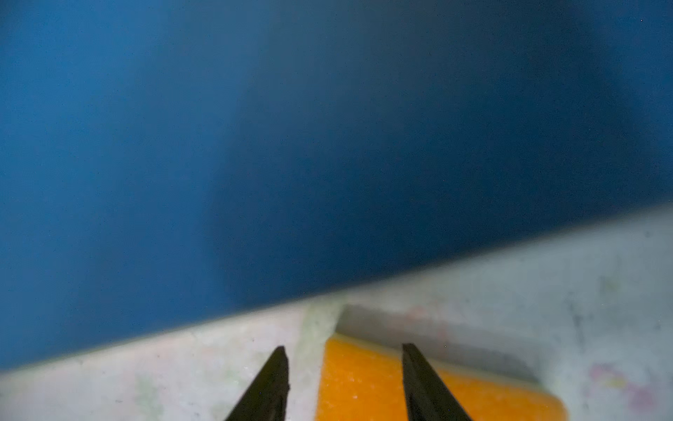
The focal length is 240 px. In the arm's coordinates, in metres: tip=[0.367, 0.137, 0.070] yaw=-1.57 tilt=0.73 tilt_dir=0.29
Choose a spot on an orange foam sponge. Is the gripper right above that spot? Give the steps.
Orange foam sponge: at (361, 392)
Going straight down, the gripper lands at: (362, 327)
Gap right in the image: about 0.002 m
Gap up in the image: about -0.025 m
Image right, in the arm's axes = (cos(yaw), sin(yaw)) = (cos(-1.57), sin(-1.57)) = (0.001, -1.000)
Image up, in the arm's axes = (-sin(yaw), cos(yaw)) = (1.000, 0.001)
Move = gap right * image right + gap up * image up = 0.002 * (0.001, -1.000) + (-0.025) * (1.000, 0.001) = (-0.025, -0.002) m
New position = tip + move = (0.367, 0.137) + (-0.025, -0.002) = (0.342, 0.135) m
Distance to move = sqrt((-0.025)^2 + (-0.002)^2) = 0.025 m
Lined up (within 0.02 m)? 0.025 >= 0.02, so no
